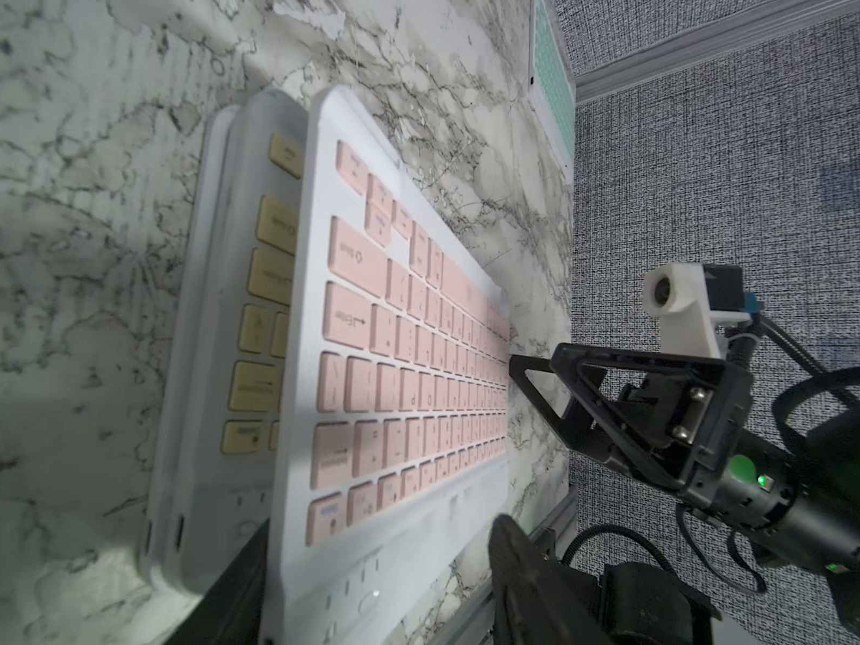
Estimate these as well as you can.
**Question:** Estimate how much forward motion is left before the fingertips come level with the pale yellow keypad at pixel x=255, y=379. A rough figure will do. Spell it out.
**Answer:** three centimetres

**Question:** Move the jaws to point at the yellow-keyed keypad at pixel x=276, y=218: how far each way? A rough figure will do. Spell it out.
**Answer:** three centimetres left, six centimetres up

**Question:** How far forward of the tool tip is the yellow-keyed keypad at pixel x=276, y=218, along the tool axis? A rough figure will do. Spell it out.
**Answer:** six centimetres

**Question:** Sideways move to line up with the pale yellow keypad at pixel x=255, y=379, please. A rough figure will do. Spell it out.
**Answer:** four centimetres left

